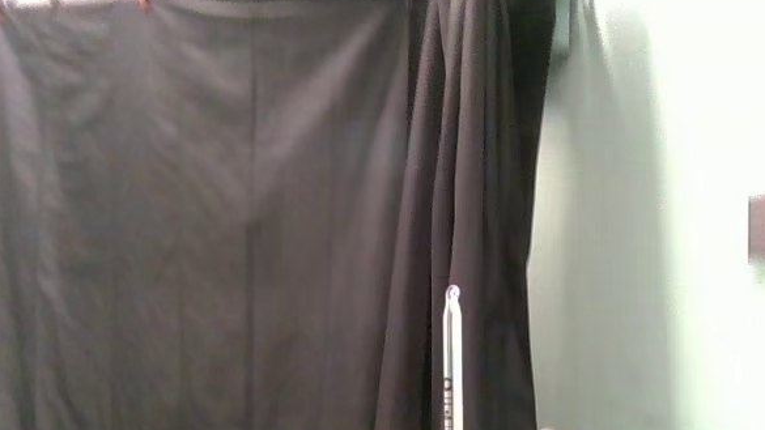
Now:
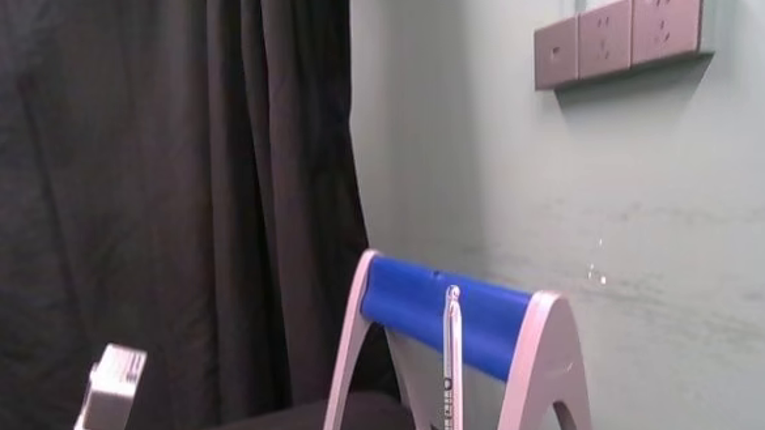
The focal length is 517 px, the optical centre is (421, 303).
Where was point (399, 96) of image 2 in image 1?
[579, 248]
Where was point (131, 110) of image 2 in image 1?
[328, 252]
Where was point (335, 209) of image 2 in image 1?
[503, 360]
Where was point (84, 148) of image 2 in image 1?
[285, 282]
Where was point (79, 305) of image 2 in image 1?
[253, 421]
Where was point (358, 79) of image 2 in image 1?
[537, 228]
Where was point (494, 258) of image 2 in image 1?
out of view
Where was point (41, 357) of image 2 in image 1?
out of view
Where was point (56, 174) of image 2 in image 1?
[259, 303]
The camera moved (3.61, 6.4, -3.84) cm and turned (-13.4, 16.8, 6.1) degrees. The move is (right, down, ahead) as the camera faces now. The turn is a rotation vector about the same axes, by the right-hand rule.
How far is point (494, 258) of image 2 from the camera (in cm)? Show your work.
Same point in image 1: out of view, so can't triangulate
Depth by eye ≈ 99.4 cm
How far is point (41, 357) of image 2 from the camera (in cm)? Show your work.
Same point in image 1: out of view, so can't triangulate
Depth by eye ≈ 113.0 cm
